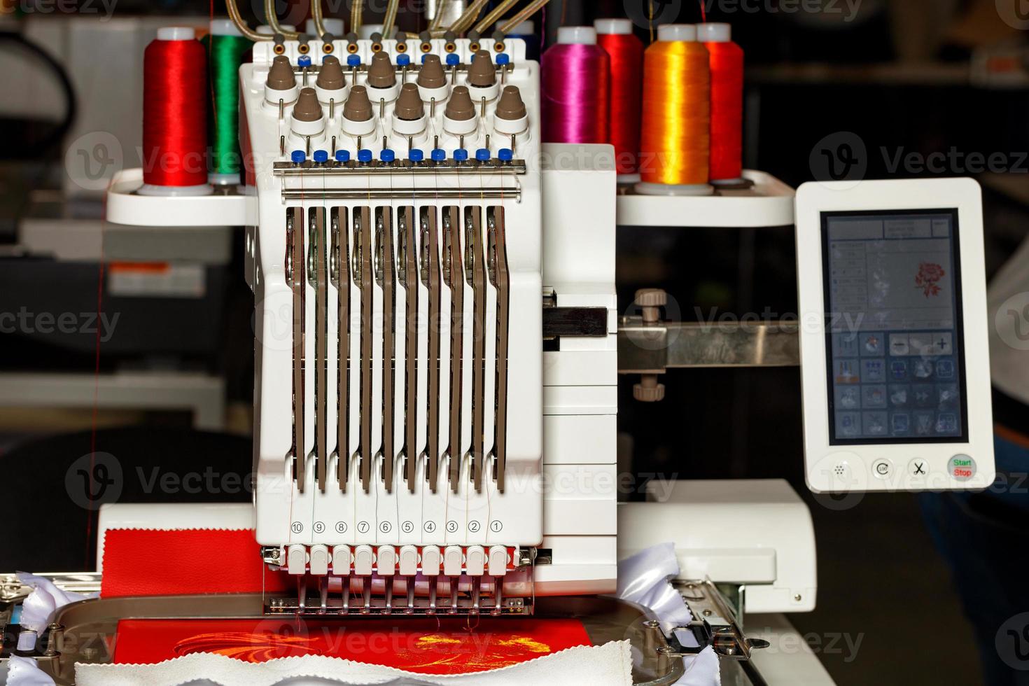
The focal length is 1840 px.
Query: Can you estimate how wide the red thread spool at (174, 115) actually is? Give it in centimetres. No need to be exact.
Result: About 4 cm
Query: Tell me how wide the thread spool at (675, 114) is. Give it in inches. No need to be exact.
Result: About 2 in
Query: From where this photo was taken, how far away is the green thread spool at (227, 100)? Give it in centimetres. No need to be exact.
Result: About 131 cm
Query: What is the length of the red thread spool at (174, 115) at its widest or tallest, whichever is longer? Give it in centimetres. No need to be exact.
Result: About 12 cm
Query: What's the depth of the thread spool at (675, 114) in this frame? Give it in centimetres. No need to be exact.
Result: About 130 cm
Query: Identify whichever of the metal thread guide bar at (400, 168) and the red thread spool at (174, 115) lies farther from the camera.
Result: The red thread spool
